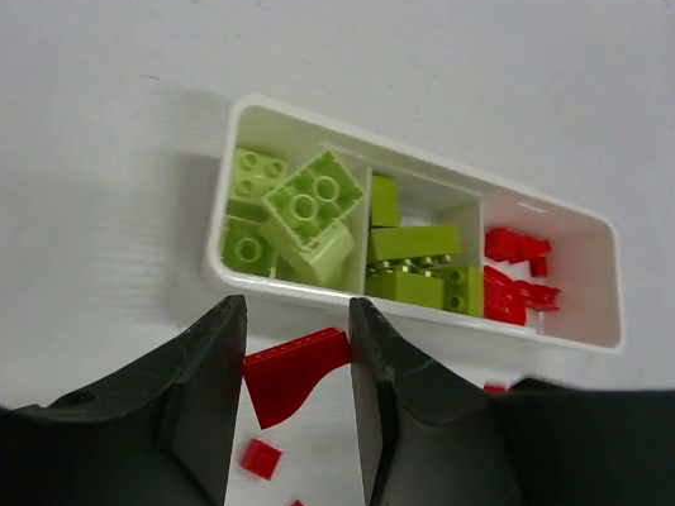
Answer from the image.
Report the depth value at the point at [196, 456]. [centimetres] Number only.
8.6
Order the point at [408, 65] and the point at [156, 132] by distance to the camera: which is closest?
point at [156, 132]
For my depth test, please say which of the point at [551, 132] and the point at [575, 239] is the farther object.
point at [551, 132]
